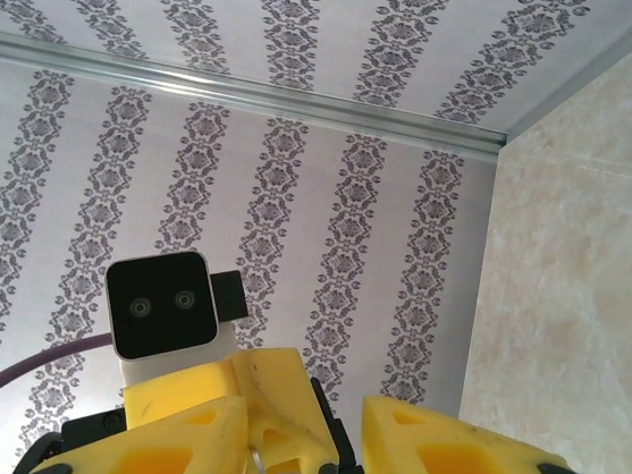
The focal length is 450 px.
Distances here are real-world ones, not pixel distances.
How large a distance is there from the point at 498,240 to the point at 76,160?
67.1cm

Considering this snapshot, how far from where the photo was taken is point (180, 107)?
745 millimetres

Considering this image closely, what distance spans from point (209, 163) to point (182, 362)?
0.593 metres

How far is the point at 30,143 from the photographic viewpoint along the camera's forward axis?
722 millimetres

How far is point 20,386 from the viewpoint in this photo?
26.46 inches

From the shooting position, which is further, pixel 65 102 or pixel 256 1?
pixel 65 102

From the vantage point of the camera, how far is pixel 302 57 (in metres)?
0.633

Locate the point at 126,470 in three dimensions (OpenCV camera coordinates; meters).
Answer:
(-0.029, 0.036, 0.067)

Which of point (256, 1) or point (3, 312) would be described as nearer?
point (256, 1)

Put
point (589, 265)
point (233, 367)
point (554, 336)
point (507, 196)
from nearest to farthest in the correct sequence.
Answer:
point (233, 367), point (589, 265), point (554, 336), point (507, 196)

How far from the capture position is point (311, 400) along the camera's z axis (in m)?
0.119

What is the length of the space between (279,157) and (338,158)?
0.098 metres

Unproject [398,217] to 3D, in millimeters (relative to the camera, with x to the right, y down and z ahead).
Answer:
(136, -33, 741)

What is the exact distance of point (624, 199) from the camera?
394mm

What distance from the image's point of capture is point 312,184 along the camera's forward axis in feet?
2.433

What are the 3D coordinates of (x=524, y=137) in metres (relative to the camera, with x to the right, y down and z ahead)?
(0.285, -0.136, 0.619)

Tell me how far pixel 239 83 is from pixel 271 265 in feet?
0.992

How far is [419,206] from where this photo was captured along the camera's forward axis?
745 mm

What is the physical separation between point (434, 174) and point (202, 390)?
703 millimetres

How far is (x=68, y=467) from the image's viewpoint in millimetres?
61

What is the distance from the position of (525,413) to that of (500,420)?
0.054m

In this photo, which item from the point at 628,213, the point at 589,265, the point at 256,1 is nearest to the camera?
the point at 628,213

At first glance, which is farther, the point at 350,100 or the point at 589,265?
the point at 350,100
